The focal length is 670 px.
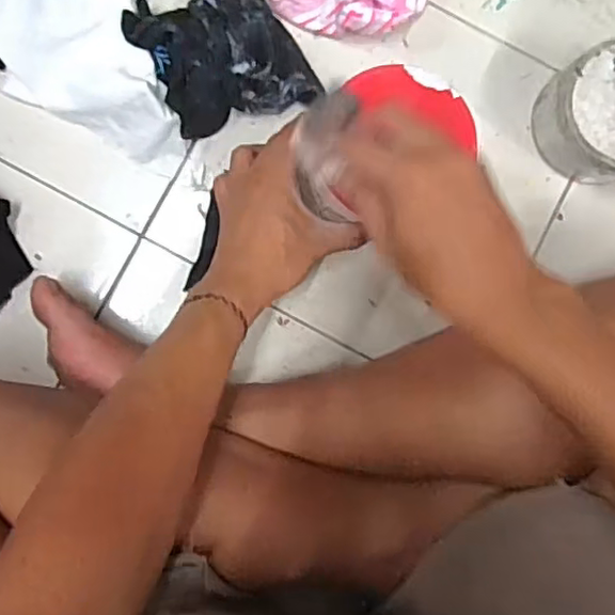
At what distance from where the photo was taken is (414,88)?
420 millimetres

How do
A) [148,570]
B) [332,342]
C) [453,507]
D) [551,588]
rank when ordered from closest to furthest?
1. [148,570]
2. [551,588]
3. [453,507]
4. [332,342]

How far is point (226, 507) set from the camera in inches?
17.42

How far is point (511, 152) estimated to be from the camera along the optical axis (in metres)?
0.587

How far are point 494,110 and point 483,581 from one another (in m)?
0.370

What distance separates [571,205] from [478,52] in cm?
15.5

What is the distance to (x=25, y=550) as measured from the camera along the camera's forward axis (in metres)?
0.287

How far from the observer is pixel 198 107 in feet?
1.747

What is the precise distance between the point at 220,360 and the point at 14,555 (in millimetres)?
154

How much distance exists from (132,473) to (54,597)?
61 mm

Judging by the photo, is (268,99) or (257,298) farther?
(268,99)

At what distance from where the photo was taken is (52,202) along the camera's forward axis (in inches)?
21.22

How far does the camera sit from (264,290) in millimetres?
452

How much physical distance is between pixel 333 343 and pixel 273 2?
294 millimetres

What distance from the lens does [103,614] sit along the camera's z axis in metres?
0.293

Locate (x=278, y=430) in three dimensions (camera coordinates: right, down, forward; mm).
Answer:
(-23, 85, 490)

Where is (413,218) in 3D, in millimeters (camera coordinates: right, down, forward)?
(55, -48, 351)

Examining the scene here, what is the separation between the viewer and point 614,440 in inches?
13.32

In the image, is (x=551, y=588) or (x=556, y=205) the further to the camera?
(x=556, y=205)

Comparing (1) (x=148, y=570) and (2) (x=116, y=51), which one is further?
(2) (x=116, y=51)

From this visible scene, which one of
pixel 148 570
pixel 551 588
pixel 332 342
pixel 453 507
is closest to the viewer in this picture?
pixel 148 570

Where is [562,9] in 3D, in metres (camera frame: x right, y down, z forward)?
(0.226, -0.269, 0.586)

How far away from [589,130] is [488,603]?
0.332 m
